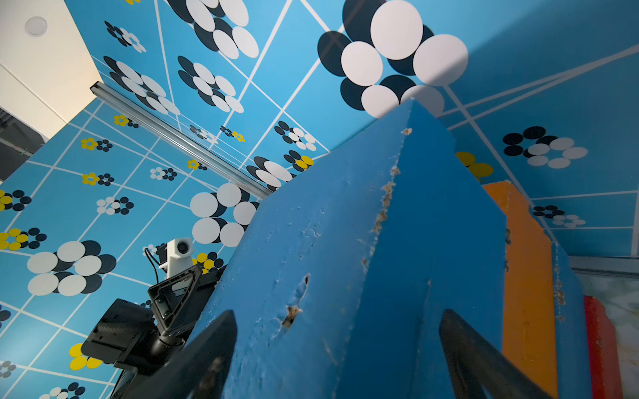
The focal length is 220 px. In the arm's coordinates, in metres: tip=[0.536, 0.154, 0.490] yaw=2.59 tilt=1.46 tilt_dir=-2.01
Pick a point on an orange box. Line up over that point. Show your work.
Orange box: pixel (529, 345)
Where the gripper would land: (333, 322)
Error right in the picture ≈ 0.040 m
Error up in the picture ≈ 0.022 m, after correcting for the viewing angle (in raw pixels, the point is below the landing spot)
Picture right, in the arm's axes = (cos(yaw), sin(yaw)) = (cos(2.59), sin(2.59)) = (-0.852, 0.524)
Picture up, in the arm's axes = (-sin(yaw), cos(yaw)) = (-0.524, -0.852)
Move = error right × picture right + error up × picture up = 0.040 × (-0.852, 0.524) + 0.022 × (-0.524, -0.852) = (-0.046, 0.002) m
New position = tip + move = (0.536, 0.154) + (-0.046, 0.002) = (0.490, 0.156) m
Length of the move = √((-0.046)² + 0.002²) = 0.046 m
Lined up to begin with (within 0.02 m)? 0.046 ≥ 0.02, so no
